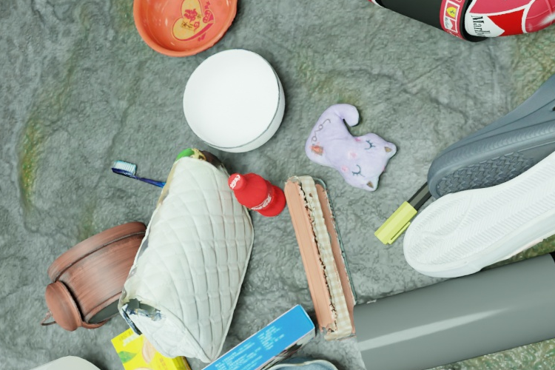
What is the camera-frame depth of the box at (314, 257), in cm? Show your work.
Opposite edges: (301, 176), (343, 337)
Real size across the view ~ 18.5 cm
Size in the image = sqrt((343 - 301)**2 + (337 - 176)**2) = 166 px
Focal length ~ 680 px
Distance = focal length * real size / size in the image = 680 * 18.5 / 166 = 75.8 cm
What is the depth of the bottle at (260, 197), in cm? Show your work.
Opposite edges: (229, 177), (283, 210)
Real size across the view ~ 6.7 cm
Size in the image = sqrt((283 - 229)**2 + (210 - 177)**2) = 63 px
Distance = focal length * real size / size in the image = 680 * 6.7 / 63 = 72.3 cm
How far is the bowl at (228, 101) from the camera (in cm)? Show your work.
Opposite edges: (234, 49), (234, 152)
Real size across the view ~ 11.8 cm
Size in the image = 152 - 49 = 103 px
Distance = focal length * real size / size in the image = 680 * 11.8 / 103 = 77.9 cm
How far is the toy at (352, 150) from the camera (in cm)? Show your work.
Opposite edges: (316, 122), (386, 166)
Real size across the view ~ 9.1 cm
Size in the image = sqrt((386 - 316)**2 + (166 - 122)**2) = 83 px
Distance = focal length * real size / size in the image = 680 * 9.1 / 83 = 74.6 cm
